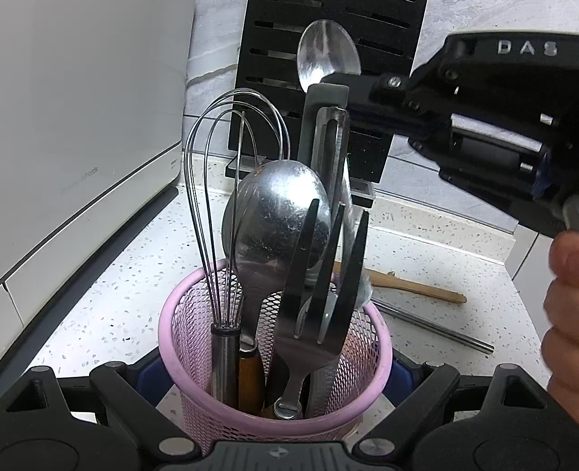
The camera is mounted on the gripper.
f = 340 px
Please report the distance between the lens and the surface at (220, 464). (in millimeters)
about 54 millimeters
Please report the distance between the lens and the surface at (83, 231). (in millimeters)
about 242 millimeters
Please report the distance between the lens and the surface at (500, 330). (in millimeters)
about 303 millimeters
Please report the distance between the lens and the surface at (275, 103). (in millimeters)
about 330 millimeters
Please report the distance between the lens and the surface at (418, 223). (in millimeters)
about 416 millimeters
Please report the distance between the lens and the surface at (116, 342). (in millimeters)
about 217 millimeters
